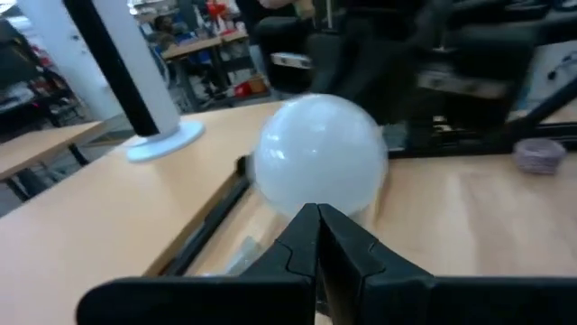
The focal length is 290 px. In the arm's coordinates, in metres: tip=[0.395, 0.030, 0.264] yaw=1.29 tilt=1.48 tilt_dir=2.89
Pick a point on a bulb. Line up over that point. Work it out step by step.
Bulb: at (321, 158)
Spot straight below the gripper: below the image
Error right in the image ≈ 0.006 m
Error up in the image ≈ 0.016 m
Image right, in the arm's axes = (cos(yaw), sin(yaw)) = (cos(1.29), sin(1.29)) = (0.277, 0.961)
Image up, in the arm's axes = (-sin(yaw), cos(yaw)) = (-0.961, 0.277)
Move = error right * image right + error up * image up = 0.006 * (0.277, 0.961) + 0.016 * (-0.961, 0.277) = (-0.014, 0.010) m
New position = tip + move = (0.395, 0.030) + (-0.014, 0.010) = (0.381, 0.040) m
Length of the move = sqrt((-0.014)^2 + 0.010^2) = 0.017 m
Lined up before moving (within 0.02 m)? 0.017 < 0.02, so yes
